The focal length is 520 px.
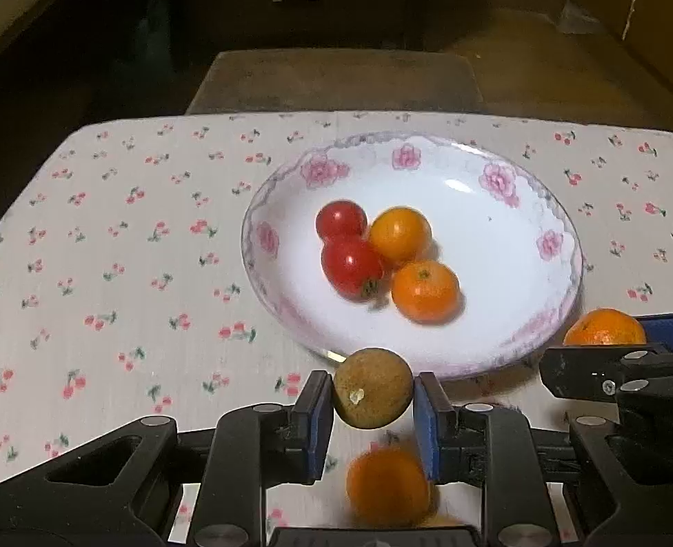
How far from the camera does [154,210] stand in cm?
34.0

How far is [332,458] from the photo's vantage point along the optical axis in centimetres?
22.6

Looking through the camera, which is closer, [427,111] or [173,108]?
[427,111]

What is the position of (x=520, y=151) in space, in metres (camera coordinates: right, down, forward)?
(0.142, -0.095, 0.376)

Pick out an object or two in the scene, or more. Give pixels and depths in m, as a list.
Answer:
- loose orange [389, 487]: 0.190 m
- cherry-print tablecloth [103, 283]: 0.293 m
- flowered plate [544, 242]: 0.286 m
- brown longan [373, 387]: 0.148 m

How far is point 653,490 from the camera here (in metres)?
0.062

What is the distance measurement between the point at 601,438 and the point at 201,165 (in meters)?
0.345

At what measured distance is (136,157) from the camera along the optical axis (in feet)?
1.255

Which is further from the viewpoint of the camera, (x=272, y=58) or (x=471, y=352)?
(x=272, y=58)

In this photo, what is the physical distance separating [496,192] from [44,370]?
11.58 inches

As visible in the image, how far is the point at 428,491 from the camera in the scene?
0.640ft

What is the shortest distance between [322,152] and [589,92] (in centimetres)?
95.4

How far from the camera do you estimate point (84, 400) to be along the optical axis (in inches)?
9.44

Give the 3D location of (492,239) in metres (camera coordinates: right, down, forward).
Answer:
(0.096, -0.021, 0.308)

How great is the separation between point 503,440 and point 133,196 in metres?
0.326

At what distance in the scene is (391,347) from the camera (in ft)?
0.846

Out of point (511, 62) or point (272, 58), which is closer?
point (272, 58)

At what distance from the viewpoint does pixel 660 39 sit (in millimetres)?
833
